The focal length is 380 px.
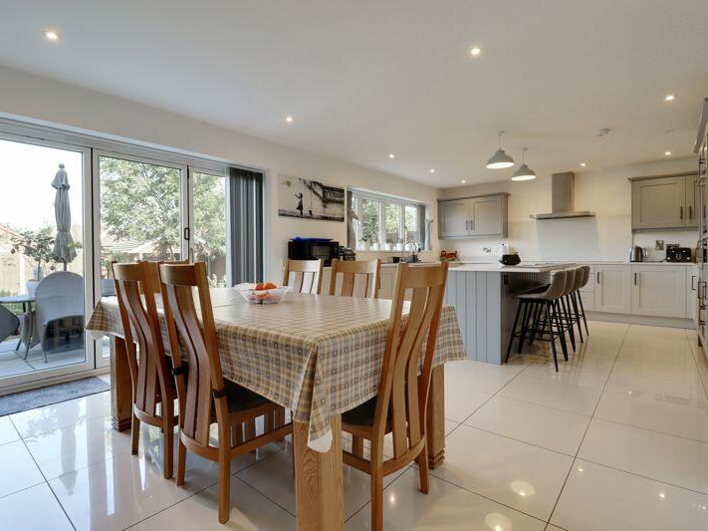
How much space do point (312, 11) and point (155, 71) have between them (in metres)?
1.39

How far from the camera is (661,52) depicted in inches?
107

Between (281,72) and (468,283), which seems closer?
(281,72)

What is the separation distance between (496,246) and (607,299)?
213 cm

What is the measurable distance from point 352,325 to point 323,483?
52 centimetres

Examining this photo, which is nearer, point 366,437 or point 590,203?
point 366,437

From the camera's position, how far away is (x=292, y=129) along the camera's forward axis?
4161 mm

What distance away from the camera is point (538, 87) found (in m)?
3.23

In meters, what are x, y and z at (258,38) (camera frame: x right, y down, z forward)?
(-0.63, -1.48, 2.43)

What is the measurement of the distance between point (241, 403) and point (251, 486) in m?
0.45

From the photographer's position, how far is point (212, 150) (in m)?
3.96

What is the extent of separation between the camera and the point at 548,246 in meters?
6.99

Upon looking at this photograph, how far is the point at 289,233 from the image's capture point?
4.83 meters

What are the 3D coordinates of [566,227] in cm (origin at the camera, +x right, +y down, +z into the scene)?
(372, -66, 681)

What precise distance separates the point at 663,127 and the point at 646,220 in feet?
6.83

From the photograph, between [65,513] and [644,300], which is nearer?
[65,513]

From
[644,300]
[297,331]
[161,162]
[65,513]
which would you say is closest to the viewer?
[297,331]

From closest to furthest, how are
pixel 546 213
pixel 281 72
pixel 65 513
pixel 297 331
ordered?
pixel 297 331, pixel 65 513, pixel 281 72, pixel 546 213

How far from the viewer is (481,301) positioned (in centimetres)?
375

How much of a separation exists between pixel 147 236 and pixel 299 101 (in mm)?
1999

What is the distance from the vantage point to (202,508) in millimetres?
1557

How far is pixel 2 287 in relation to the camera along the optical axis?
9.48 feet

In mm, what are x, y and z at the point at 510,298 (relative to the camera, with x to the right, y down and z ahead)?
(1577, 334, 3899)
